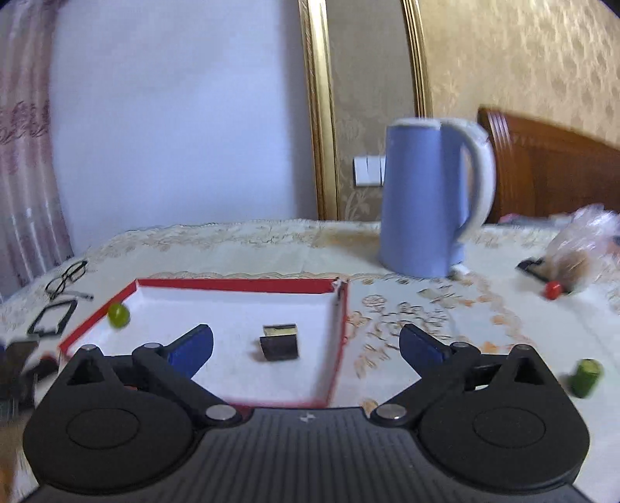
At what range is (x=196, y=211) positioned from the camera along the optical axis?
1.046 metres

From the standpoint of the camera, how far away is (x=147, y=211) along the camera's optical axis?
1038 millimetres

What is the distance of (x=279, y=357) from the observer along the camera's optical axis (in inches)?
10.67

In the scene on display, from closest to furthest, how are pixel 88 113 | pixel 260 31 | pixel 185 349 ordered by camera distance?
pixel 185 349 < pixel 260 31 < pixel 88 113

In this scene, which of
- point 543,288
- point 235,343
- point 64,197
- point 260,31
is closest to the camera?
point 235,343

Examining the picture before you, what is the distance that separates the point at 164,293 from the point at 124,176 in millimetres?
885

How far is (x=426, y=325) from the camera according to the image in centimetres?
30.1

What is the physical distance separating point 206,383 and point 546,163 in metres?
1.294

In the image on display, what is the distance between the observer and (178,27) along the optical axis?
76.8 centimetres

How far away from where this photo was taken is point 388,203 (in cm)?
42.3

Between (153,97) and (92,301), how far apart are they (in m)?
0.864

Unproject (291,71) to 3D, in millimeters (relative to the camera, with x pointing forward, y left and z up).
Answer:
(862, 52, 655)

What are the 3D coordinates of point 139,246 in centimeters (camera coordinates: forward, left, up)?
(66.8, 43.8, 3.0)

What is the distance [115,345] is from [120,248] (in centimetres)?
48.7

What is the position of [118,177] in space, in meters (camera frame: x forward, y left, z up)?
(0.983, 0.778, 0.335)

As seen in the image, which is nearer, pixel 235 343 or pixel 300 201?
pixel 235 343

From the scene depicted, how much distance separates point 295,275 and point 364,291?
11.6 cm

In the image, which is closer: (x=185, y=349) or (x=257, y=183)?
(x=185, y=349)

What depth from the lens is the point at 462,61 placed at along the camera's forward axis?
781 millimetres

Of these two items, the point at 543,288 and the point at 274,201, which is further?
the point at 274,201

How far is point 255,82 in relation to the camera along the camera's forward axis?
0.877m

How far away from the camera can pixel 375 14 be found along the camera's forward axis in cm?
70.1

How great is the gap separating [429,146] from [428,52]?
0.778 meters
